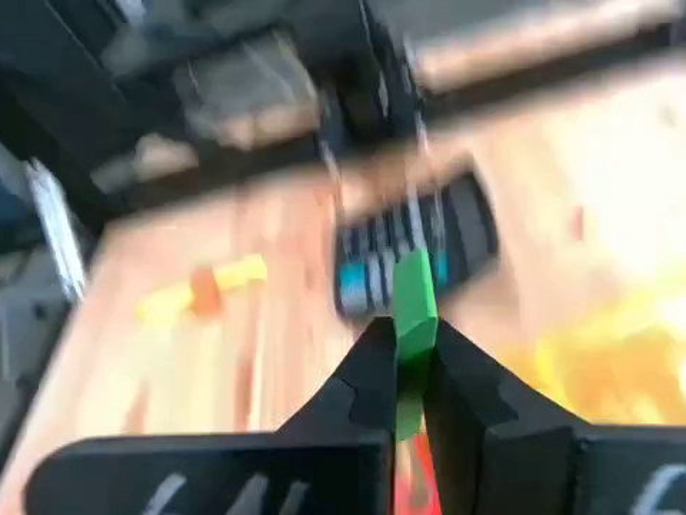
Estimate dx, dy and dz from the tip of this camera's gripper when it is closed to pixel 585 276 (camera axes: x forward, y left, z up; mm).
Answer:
(234, -169, 4)

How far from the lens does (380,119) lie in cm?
50.6

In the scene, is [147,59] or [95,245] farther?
[147,59]

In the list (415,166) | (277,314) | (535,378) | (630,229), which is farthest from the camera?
(415,166)

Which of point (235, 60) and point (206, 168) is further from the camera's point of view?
point (235, 60)

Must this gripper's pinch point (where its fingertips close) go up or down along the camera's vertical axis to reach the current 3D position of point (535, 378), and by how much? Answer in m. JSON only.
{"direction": "down", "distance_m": 0.064}

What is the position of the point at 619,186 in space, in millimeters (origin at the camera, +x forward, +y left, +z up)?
(388, -241, 62)

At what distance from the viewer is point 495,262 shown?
34.3cm

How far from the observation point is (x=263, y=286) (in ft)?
1.468

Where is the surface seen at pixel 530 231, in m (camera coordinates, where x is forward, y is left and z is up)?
(0.387, -0.161, 0.023)

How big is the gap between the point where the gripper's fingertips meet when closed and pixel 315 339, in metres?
0.287

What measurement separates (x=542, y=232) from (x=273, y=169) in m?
0.312

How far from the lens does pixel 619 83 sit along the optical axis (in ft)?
1.555

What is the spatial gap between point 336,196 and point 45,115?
1.076 ft

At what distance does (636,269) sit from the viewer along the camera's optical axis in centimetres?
33.3

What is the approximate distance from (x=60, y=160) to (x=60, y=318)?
0.176 meters

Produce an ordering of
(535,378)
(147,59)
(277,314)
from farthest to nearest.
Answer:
(147,59), (277,314), (535,378)

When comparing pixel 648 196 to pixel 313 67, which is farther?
pixel 313 67

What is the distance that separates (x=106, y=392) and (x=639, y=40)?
2.146 ft

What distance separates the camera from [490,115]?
508 millimetres

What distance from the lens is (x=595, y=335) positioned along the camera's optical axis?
31.2 centimetres

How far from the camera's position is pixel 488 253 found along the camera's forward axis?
34.3cm

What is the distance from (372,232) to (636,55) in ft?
1.168

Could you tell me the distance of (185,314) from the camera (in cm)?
45.9

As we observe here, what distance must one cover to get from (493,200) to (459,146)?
9.5cm

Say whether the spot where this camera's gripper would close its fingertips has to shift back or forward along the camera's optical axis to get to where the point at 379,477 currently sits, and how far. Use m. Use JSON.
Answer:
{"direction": "back", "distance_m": 0.073}

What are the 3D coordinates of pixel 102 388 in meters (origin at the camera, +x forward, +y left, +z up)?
(0.430, 0.219, -0.119)
